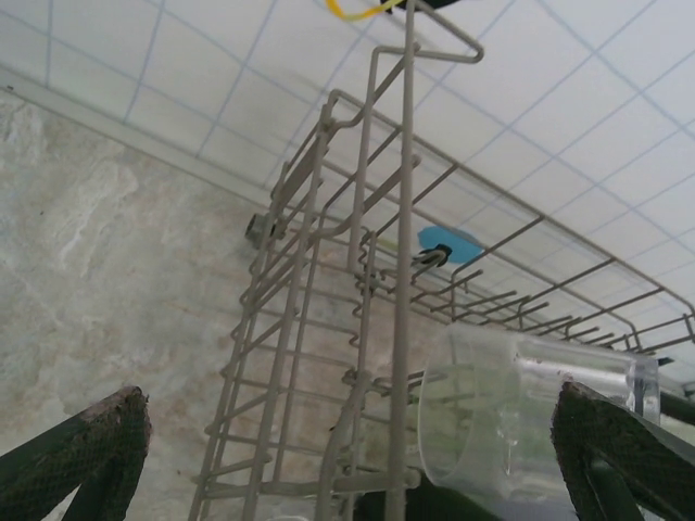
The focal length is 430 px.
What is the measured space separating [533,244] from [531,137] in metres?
0.17

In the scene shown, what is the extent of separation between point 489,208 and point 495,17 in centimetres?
20.9

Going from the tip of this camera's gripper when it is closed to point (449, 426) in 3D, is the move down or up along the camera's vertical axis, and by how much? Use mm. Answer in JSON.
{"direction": "down", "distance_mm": 45}

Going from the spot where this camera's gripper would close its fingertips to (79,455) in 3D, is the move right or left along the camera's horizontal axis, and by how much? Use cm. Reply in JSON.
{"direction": "left", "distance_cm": 4.7}

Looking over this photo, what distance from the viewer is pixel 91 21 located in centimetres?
34.3

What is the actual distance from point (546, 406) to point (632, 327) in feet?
1.87

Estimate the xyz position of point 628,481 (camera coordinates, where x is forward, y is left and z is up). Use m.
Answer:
(0.072, -0.048, -0.037)

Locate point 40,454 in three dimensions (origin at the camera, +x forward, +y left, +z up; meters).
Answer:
(0.065, 0.047, -0.029)

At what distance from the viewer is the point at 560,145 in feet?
1.31

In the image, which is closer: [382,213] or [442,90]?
[442,90]

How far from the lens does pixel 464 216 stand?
0.49m

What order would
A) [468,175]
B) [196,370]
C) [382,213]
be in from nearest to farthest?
[196,370], [468,175], [382,213]

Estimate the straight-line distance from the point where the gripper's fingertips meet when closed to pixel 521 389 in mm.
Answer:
119

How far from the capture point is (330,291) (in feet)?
1.41

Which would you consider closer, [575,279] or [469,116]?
[469,116]

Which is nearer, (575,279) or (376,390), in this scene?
(376,390)

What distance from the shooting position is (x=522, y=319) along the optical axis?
0.60m

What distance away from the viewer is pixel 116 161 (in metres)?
0.38

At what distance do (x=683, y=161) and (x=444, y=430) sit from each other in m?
0.38

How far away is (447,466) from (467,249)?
37.3 centimetres

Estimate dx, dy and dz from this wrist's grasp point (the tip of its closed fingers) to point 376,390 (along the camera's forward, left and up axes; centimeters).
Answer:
(30.0, -2.7, -8.6)

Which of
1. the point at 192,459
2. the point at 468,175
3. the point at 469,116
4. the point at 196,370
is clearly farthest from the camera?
the point at 468,175

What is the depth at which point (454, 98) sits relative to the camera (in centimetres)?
37.1

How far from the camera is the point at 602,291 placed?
0.58 m

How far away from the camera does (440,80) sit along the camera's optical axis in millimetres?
359

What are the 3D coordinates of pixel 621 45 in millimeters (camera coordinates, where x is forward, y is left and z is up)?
(323, -211, 167)

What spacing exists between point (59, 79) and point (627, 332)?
81.1cm
